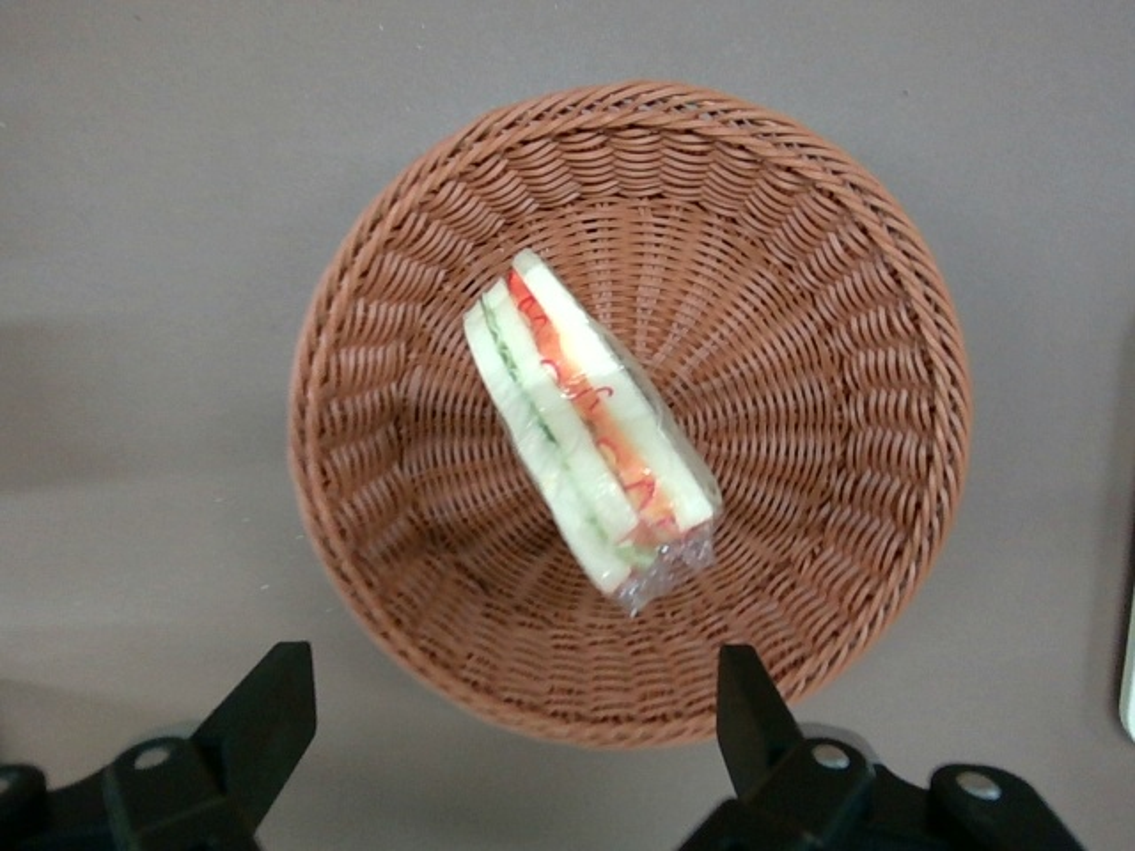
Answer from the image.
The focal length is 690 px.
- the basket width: 11.3 in
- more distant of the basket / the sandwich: the basket
